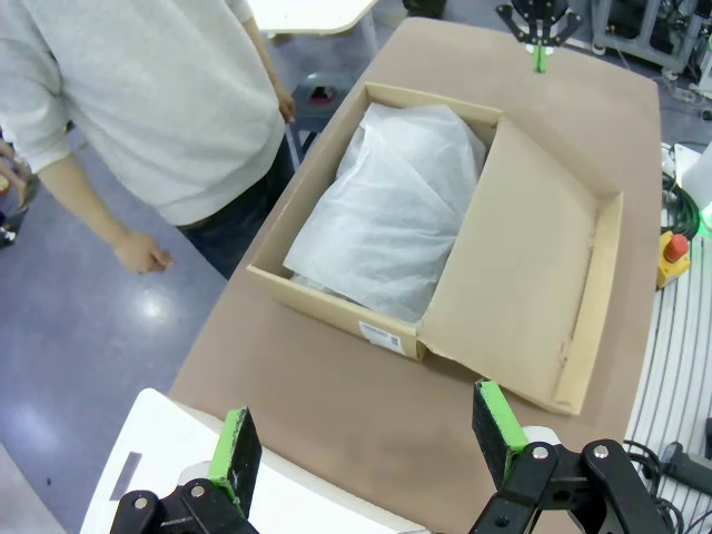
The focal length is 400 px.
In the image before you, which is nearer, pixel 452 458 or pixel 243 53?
pixel 452 458

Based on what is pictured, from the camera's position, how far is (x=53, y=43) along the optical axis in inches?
13.79

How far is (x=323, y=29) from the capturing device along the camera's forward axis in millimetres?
827

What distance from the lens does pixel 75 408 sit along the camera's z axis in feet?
5.341

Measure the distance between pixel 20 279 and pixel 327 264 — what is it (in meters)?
2.813

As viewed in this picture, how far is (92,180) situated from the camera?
2279mm

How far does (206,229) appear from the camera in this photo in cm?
76.4

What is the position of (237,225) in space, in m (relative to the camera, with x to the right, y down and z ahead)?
(-0.241, -0.098, 0.791)

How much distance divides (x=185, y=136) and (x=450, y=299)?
46.1 cm

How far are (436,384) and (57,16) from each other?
0.674 meters

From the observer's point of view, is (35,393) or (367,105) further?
(35,393)

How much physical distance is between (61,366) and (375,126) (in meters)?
2.157

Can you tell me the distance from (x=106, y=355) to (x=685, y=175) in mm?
2300

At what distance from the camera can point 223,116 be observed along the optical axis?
0.598 metres

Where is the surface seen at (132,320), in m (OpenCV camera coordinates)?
(-1.095, 0.232, 1.768)

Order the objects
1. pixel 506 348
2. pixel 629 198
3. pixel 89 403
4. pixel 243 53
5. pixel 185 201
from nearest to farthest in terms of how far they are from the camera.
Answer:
1. pixel 506 348
2. pixel 629 198
3. pixel 243 53
4. pixel 185 201
5. pixel 89 403

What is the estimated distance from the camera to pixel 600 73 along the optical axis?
658 mm

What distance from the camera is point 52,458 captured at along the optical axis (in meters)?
1.533

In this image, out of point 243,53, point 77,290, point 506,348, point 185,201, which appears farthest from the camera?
point 77,290

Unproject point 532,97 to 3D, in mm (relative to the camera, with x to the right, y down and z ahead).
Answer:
(326, -327, 652)

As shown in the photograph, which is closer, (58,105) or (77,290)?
(58,105)

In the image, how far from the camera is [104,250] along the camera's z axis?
6.545ft

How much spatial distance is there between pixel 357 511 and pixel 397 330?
0.591ft
